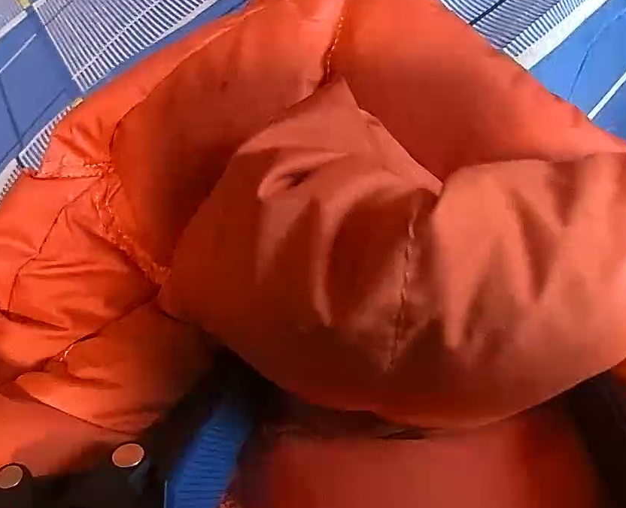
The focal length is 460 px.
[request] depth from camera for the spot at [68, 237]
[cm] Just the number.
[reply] 11.6
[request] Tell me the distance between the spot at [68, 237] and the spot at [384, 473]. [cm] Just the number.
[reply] 9.8
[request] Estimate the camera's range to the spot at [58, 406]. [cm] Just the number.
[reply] 10.3
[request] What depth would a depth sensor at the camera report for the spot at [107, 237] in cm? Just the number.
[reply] 11.8
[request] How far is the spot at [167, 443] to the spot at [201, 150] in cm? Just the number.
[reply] 7.0
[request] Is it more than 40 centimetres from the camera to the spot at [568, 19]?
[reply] nope
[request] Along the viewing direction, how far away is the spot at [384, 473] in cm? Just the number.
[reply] 8.8
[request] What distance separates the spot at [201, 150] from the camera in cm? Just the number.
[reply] 11.6
